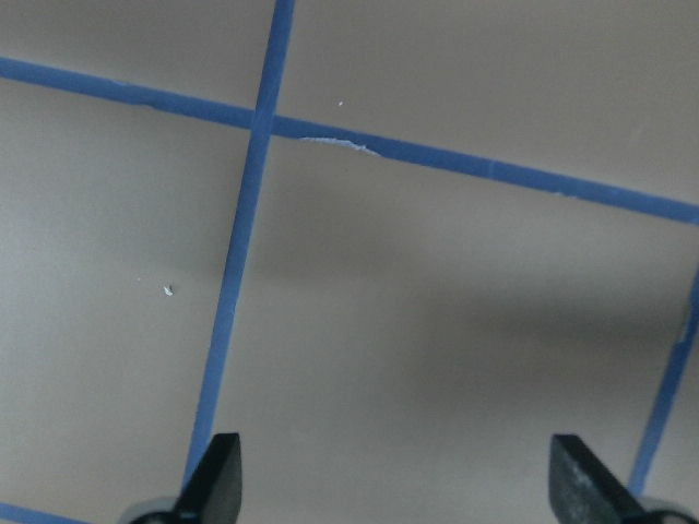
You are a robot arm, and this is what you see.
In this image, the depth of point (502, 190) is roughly 25.4cm.
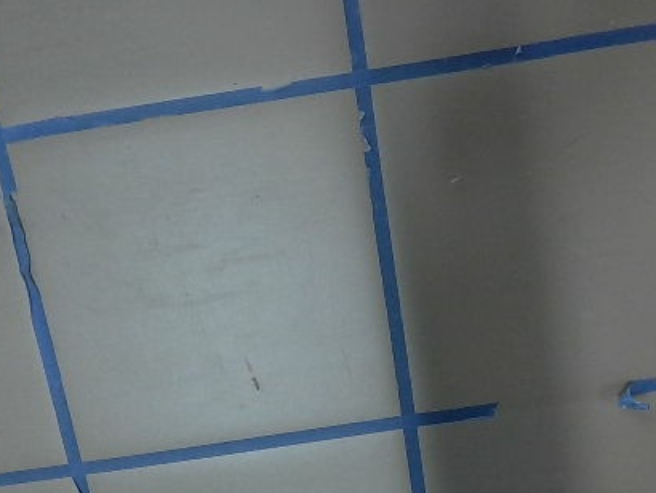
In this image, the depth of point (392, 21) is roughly 47.0cm.
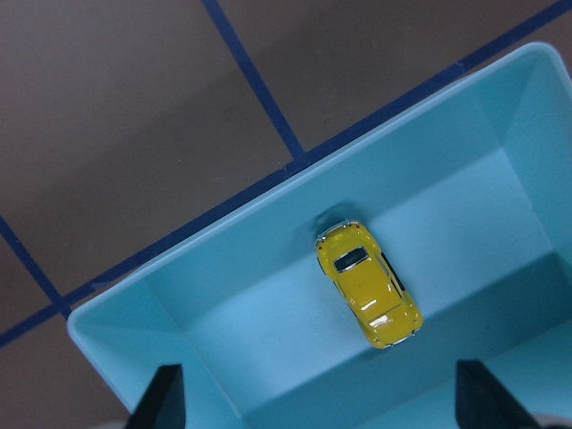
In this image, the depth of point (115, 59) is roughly 33.7cm.
